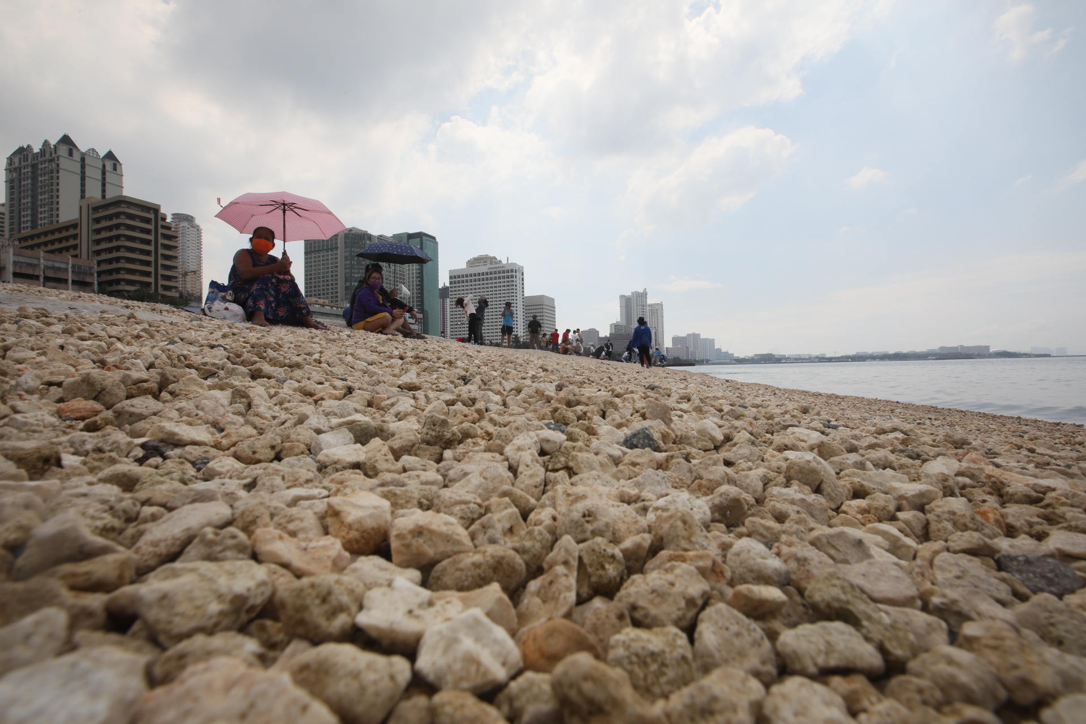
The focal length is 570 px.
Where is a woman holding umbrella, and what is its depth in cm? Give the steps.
Pixel: (268, 284)
Opposite edges: (249, 239), (290, 322)
Apparent size = sqrt((290 - 249)^2 + (322 - 239)^2) = 93 px
Physical size: about 67.3 cm
Depth = focal length * physical size / apparent size = 570 * 67.3 / 93 = 412.5 cm
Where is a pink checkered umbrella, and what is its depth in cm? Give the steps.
Pixel: (281, 216)
Opposite edges: (215, 214), (345, 227)
Apparent size = sqrt((345 - 215)^2 + (227 - 214)^2) = 131 px
Physical size: about 109.2 cm
Depth = focal length * physical size / apparent size = 570 * 109.2 / 131 = 475.1 cm
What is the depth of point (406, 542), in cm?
142.5
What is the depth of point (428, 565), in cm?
143.4
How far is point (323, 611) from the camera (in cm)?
128.7
